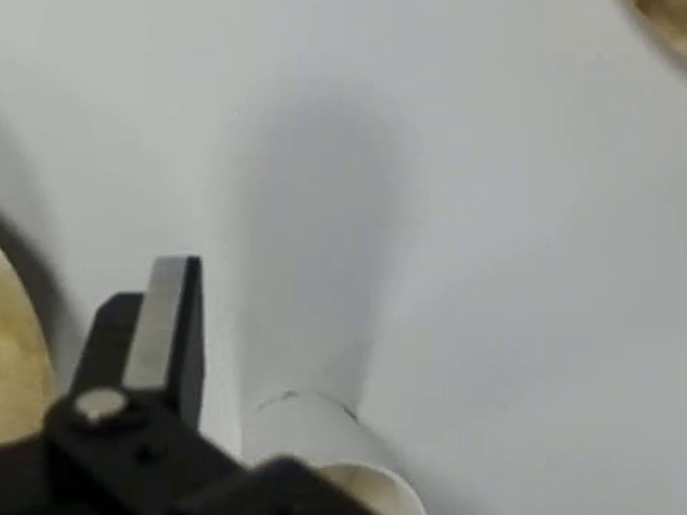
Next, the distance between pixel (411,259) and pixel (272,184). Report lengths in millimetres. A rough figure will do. 76 mm
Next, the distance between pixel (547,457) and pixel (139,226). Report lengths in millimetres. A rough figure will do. 233 mm
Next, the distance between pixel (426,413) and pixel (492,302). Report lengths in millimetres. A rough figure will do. 63 mm
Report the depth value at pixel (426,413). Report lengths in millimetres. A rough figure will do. 532 mm
